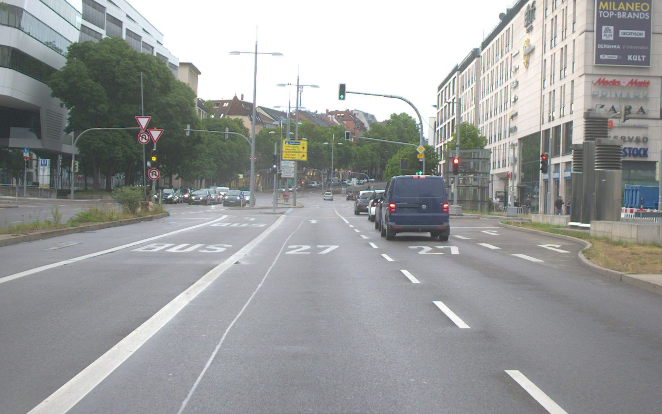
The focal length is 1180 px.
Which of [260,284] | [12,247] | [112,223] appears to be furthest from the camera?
[112,223]

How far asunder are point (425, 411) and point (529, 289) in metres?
10.0

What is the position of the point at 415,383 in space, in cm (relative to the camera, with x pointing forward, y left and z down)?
(955, -70, 145)

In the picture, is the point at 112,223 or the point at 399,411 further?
the point at 112,223

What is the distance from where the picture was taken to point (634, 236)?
108ft

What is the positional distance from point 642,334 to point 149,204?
1825 inches

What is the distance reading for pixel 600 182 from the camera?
3988 centimetres

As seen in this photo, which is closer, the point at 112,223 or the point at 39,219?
the point at 39,219

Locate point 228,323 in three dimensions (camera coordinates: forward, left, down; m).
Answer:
(13.82, 1.17, 1.40)

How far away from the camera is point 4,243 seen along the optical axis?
94.8ft

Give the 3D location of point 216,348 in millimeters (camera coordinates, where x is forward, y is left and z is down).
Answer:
(11508, 1094, 1413)

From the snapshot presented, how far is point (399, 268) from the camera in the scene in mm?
22299

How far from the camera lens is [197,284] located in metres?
18.4

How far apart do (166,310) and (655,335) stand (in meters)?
5.97

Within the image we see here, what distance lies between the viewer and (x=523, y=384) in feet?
31.4

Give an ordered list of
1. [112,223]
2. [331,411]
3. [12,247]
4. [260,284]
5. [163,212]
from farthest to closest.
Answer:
1. [163,212]
2. [112,223]
3. [12,247]
4. [260,284]
5. [331,411]

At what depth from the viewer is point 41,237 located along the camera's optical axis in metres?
32.7

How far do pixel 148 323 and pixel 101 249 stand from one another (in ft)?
46.6

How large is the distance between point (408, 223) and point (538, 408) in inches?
1041

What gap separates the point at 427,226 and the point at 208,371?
25.0 m

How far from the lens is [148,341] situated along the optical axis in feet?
39.5

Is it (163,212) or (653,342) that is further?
(163,212)

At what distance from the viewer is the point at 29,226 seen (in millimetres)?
36274
